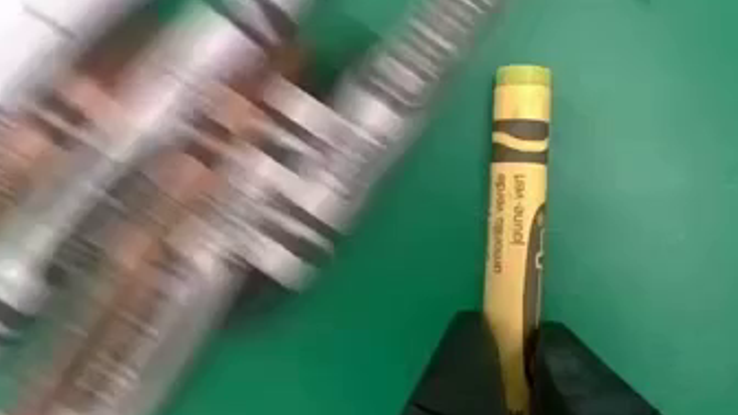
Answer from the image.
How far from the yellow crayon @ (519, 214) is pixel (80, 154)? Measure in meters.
0.066 m

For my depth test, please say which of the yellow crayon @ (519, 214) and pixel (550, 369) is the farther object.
the yellow crayon @ (519, 214)

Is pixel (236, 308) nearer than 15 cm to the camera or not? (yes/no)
yes

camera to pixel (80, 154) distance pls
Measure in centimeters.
11.1 cm

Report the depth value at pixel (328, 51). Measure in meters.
0.113 m

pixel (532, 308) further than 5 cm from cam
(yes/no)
yes

